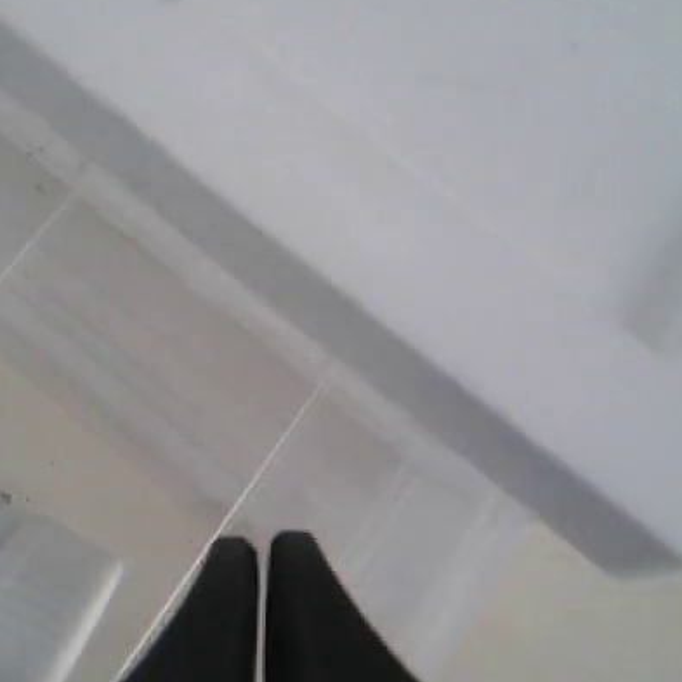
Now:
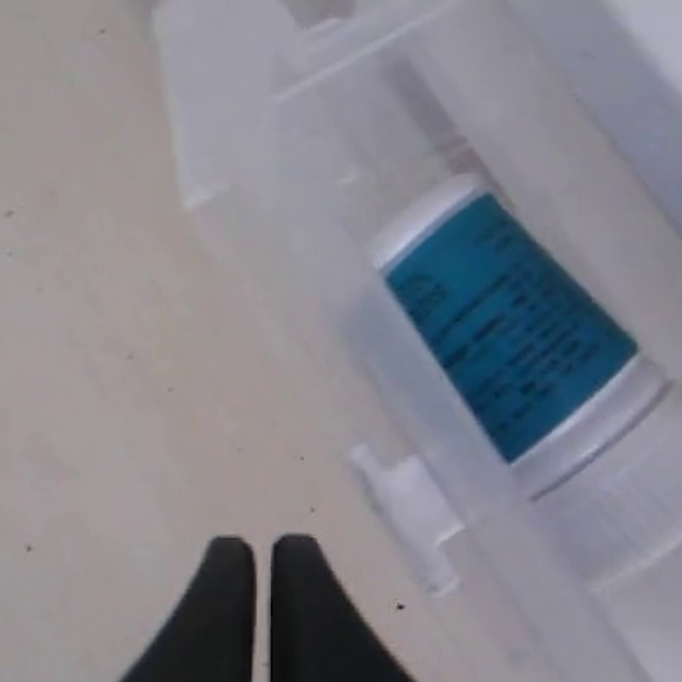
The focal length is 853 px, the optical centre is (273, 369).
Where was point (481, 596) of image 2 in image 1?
hidden
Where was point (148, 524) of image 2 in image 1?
out of view
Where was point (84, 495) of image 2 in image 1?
out of view
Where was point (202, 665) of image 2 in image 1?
on the gripper
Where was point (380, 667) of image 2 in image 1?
on the gripper
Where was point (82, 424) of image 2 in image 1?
out of view
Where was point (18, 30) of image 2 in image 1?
out of view
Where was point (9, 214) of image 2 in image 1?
out of view
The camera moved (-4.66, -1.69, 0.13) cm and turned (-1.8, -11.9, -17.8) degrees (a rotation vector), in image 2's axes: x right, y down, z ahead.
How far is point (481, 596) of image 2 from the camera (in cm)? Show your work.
Same point in image 1: hidden, so can't triangulate
Depth by eye ≈ 32.4 cm
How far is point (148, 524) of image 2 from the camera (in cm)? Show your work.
Same point in image 1: out of view, so can't triangulate
Depth by eye ≈ 32.9 cm
